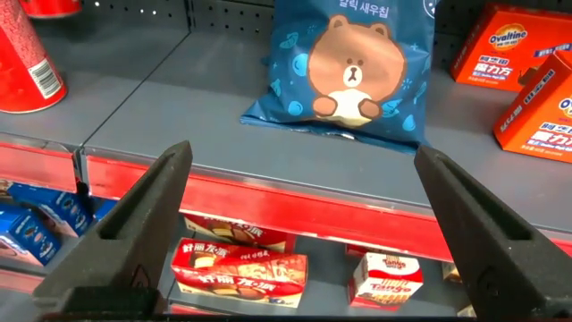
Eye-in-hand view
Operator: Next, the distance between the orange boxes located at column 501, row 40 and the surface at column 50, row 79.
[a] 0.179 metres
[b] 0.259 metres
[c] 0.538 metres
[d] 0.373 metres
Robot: [c] 0.538 metres
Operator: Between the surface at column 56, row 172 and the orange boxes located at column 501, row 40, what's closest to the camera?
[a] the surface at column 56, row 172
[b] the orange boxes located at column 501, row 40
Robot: [a] the surface at column 56, row 172
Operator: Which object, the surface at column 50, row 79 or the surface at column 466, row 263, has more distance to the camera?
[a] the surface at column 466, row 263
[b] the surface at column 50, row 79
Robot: [b] the surface at column 50, row 79
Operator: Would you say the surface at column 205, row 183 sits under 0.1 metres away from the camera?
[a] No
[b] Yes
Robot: [a] No
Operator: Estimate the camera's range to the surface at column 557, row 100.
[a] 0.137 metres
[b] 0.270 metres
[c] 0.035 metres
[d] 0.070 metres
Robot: [b] 0.270 metres
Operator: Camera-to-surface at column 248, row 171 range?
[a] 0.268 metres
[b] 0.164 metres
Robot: [a] 0.268 metres
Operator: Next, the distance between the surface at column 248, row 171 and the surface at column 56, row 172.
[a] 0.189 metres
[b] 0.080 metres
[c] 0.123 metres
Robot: [a] 0.189 metres
